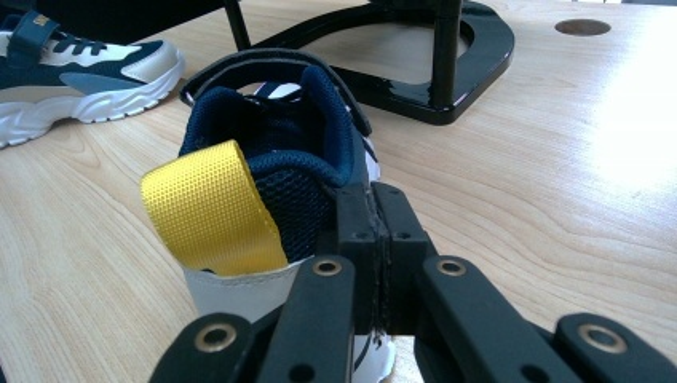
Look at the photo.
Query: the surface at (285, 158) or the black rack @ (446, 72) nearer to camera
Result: the surface at (285, 158)
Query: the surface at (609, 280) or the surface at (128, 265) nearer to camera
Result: the surface at (609, 280)
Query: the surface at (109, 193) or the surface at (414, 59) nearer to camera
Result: the surface at (109, 193)
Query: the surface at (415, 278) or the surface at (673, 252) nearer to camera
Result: the surface at (415, 278)
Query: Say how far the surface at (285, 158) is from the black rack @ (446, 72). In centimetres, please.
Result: approximately 18.6 centimeters
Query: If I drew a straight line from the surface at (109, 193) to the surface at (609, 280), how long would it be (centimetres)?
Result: approximately 31.4 centimeters
